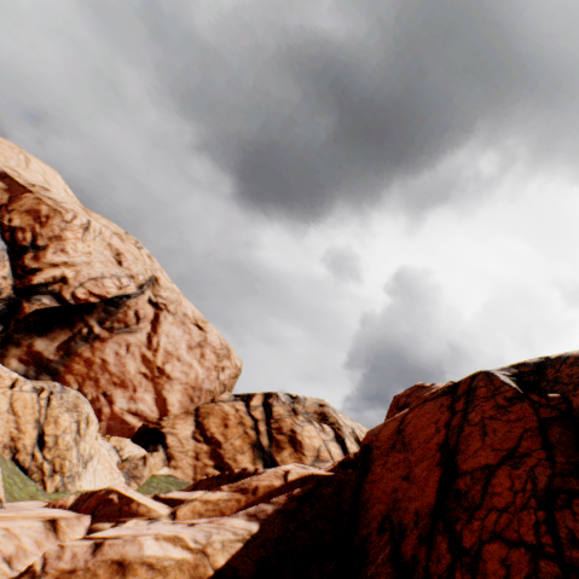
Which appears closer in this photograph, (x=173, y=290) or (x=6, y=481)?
(x=6, y=481)

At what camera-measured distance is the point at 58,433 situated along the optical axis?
24.0 m

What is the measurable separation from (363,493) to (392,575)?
11.3ft

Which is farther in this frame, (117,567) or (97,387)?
(97,387)

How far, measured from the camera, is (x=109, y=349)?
123 feet

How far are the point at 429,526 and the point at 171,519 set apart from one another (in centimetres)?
1024

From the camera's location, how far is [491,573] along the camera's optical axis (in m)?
8.46

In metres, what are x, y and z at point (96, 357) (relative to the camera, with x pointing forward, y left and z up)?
(36.68, 17.46, -6.25)

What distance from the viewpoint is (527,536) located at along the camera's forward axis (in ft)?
27.4

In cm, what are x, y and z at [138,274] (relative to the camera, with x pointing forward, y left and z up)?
(3978, 1482, 136)

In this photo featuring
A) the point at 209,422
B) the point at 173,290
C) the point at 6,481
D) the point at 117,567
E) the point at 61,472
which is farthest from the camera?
the point at 173,290

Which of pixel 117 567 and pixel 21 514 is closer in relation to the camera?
pixel 117 567

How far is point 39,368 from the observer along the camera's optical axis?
34.5 meters

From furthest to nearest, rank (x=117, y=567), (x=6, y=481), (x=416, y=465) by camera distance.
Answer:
(x=6, y=481)
(x=416, y=465)
(x=117, y=567)

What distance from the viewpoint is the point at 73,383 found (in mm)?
35142

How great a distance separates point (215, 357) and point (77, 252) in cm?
1748

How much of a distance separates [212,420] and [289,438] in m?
8.01

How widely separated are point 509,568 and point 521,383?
755 cm

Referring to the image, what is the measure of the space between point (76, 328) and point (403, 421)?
31.5 meters

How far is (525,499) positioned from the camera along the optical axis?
9138 mm

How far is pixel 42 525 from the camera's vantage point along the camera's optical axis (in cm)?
1414

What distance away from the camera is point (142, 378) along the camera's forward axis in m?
38.4

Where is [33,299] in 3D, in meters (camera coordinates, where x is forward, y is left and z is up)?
(32.79, 20.40, -0.85)
